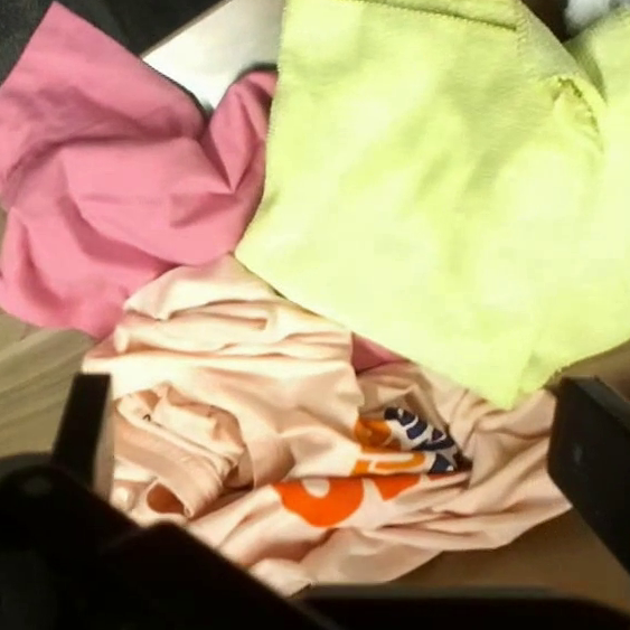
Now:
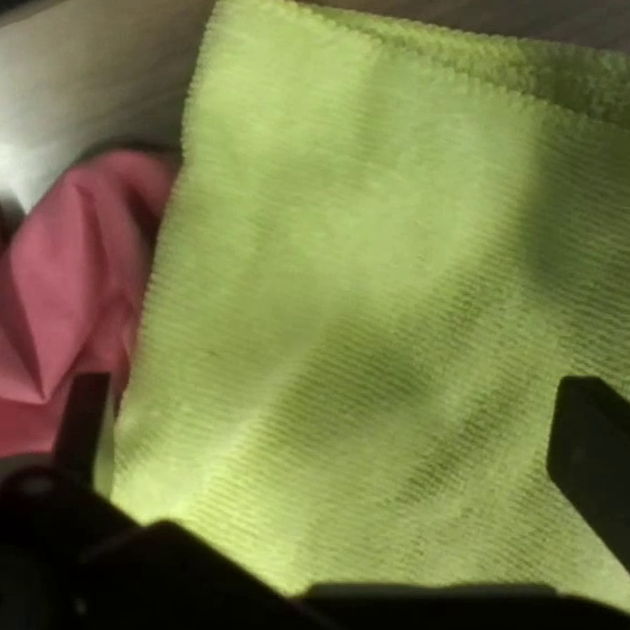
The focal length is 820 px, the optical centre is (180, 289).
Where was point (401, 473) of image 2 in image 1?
[398, 204]
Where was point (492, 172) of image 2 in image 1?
[422, 54]
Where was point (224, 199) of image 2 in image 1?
[296, 87]
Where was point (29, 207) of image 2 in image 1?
[215, 105]
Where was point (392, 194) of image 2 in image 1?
[374, 72]
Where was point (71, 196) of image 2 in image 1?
[232, 97]
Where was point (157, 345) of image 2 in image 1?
[274, 156]
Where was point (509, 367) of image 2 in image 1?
[442, 146]
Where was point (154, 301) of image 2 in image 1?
[271, 137]
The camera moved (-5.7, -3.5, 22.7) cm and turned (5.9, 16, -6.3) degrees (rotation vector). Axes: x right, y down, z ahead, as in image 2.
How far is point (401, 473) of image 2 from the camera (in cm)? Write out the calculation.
In image 1: (398, 204)
Lens distortion: small
Without the rotation = (398, 204) rotated by (-5.9, -16, 6.3) degrees = (167, 302)
Parallax in x = 167 - 401 = -234 px
Pixels from centre = 167 - 180 = -13 px
Depth = (focal length · move right - pixels from centre · move ahead) / parallax = (820 · (-5.7) - (-13) · 22.7) / (-234) = (-4674 - (-295.1)) / (-234) = -4378.9 / (-234) = 18.7 cm
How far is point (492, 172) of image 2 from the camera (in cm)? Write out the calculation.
In image 1: (422, 54)
Lens distortion: small
Without the rotation = (422, 54) rotated by (-5.9, -16, 6.3) degrees = (202, 165)
Parallax in x = 202 - 492 = -290 px
Pixels from centre = 202 - 180 = 22 px
Depth = (focal length · move right - pixels from centre · move ahead) / parallax = (820 · (-5.7) - 22 · 22.7) / (-290) = (-4674 - 499.4) / (-290) = -5173.4 / (-290) = 17.8 cm
